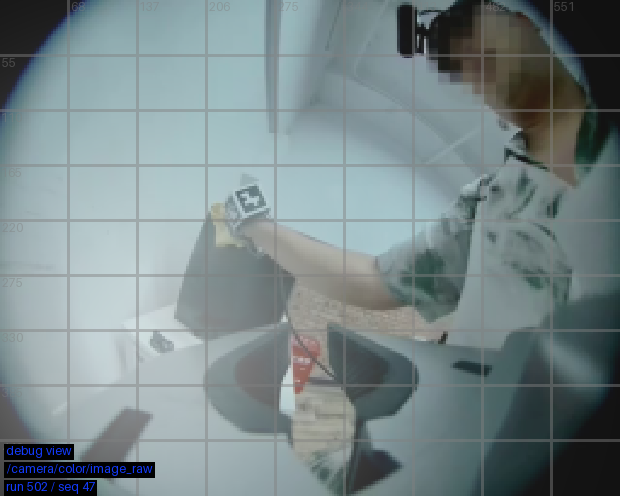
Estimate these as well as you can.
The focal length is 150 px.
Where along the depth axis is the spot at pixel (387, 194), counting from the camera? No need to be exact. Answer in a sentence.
The spot at pixel (387, 194) is at a depth of 5 ft.
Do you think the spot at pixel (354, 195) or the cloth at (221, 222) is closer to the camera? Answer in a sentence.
Of the spot at pixel (354, 195) and the cloth at (221, 222), the lower depth value goes to the cloth at (221, 222).
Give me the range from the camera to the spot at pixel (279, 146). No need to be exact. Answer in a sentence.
The image puts the spot at pixel (279, 146) at a depth of 4 ft.
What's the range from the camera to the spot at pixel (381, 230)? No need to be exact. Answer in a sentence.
The camera is separated from the spot at pixel (381, 230) by 4 ft.
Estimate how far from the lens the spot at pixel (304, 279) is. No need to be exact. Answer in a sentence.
The image puts the spot at pixel (304, 279) at a depth of 1 ft.
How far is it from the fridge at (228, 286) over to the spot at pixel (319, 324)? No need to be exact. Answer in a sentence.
Measured point to point, the fridge at (228, 286) and the spot at pixel (319, 324) are 4 ft apart.
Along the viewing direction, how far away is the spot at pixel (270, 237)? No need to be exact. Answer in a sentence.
The depth of the spot at pixel (270, 237) is 1 ft.
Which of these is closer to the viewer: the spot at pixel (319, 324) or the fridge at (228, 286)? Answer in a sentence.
In the comparison between the spot at pixel (319, 324) and the fridge at (228, 286), the closer to the camera is the fridge at (228, 286).
